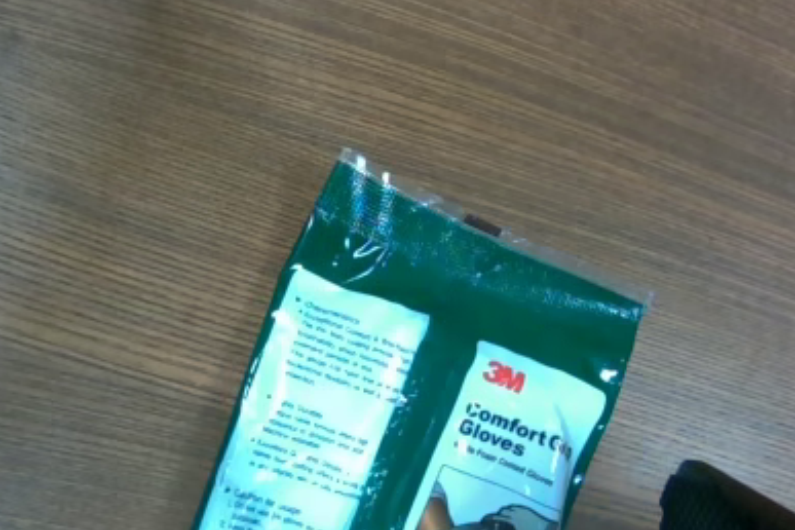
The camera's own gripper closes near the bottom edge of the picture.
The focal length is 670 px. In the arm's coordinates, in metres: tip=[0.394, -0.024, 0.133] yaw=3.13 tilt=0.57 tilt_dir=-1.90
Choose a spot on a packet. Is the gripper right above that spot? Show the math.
Packet: pixel (444, 348)
Where the gripper would land: (235, 400)
Gap right in the picture ≈ 0.074 m
Gap up in the picture ≈ 0.018 m
Picture right, in the arm's axes = (cos(yaw), sin(yaw)) = (cos(3.13), sin(3.13)) = (-1.000, 0.012)
Picture up, in the arm's axes = (-sin(yaw), cos(yaw)) = (-0.012, -1.000)
Move = gap right * picture right + gap up * picture up = 0.074 * (-1.000, 0.012) + 0.018 * (-0.012, -1.000) = (-0.074, -0.017) m
Target = tip + move = (0.394, -0.024) + (-0.074, -0.017) = (0.320, -0.041) m
Length of the move = sqrt((-0.074)^2 + (-0.017)^2) = 0.076 m
Lined up (within 0.02 m)? 0.076 >= 0.02, so no
